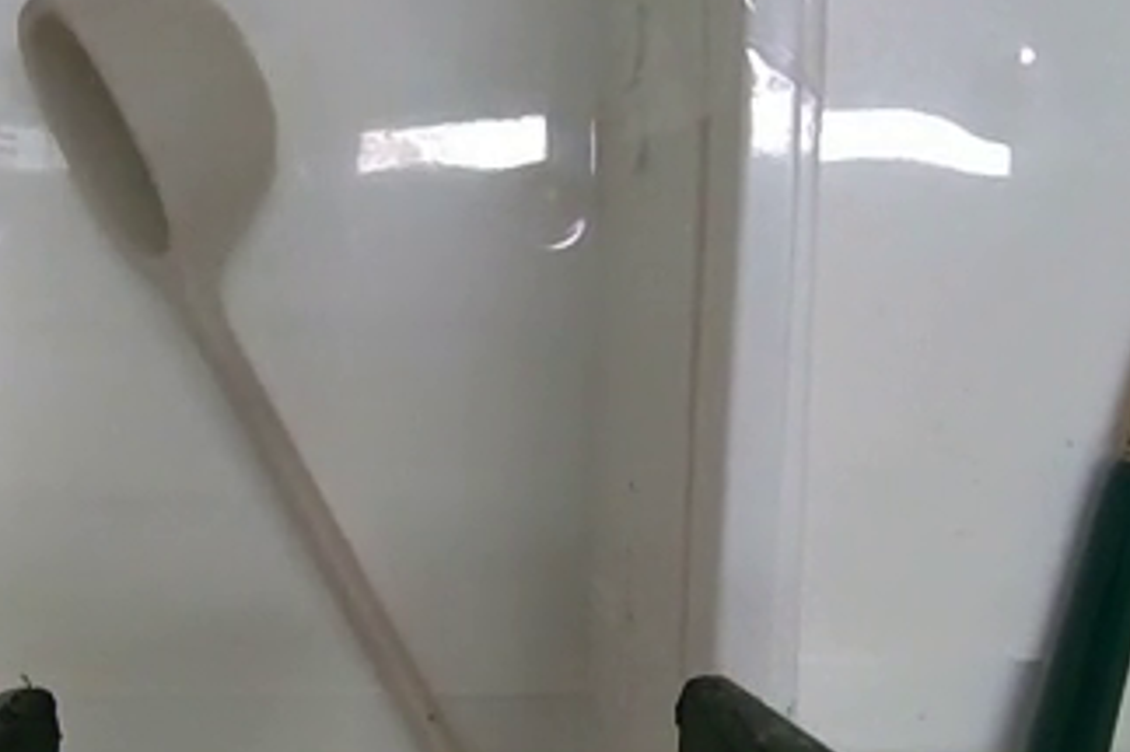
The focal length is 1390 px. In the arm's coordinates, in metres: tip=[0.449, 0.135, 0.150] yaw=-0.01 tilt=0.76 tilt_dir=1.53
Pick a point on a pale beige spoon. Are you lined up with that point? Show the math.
Pale beige spoon: pixel (306, 508)
Going straight down, the gripper lands at: (369, 571)
Gap right in the picture ≈ -0.012 m
Gap up in the picture ≈ 0.012 m
Picture right, in the arm's axes = (cos(yaw), sin(yaw)) = (cos(-0.01), sin(-0.01)) = (1.000, -0.010)
Picture up, in the arm's axes = (-sin(yaw), cos(yaw)) = (0.010, 1.000)
Move = gap right * picture right + gap up * picture up = -0.012 * (1.000, -0.010) + 0.012 * (0.010, 1.000) = (-0.012, 0.012) m
New position = tip + move = (0.449, 0.135) + (-0.012, 0.012) = (0.437, 0.147) m
Length of the move = sqrt((-0.012)^2 + 0.012^2) = 0.017 m
Lined up (within 0.02 m)? 0.017 < 0.02, so yes
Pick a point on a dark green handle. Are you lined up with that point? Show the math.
Dark green handle: pixel (1093, 659)
Going straight down, the gripper lands at: (369, 571)
Gap right in the picture ≈ 0.138 m
Gap up in the picture ≈ -0.018 m
Picture right, in the arm's axes = (cos(yaw), sin(yaw)) = (cos(-0.01), sin(-0.01)) = (1.000, -0.010)
Picture up, in the arm's axes = (-sin(yaw), cos(yaw)) = (0.010, 1.000)
Move = gap right * picture right + gap up * picture up = 0.138 * (1.000, -0.010) + (-0.018) * (0.010, 1.000) = (0.138, -0.019) m
New position = tip + move = (0.449, 0.135) + (0.138, -0.019) = (0.587, 0.116) m
Length of the move = sqrt(0.138^2 + (-0.019)^2) = 0.139 m
Lined up (within 0.02 m)? 0.139 >= 0.02, so no
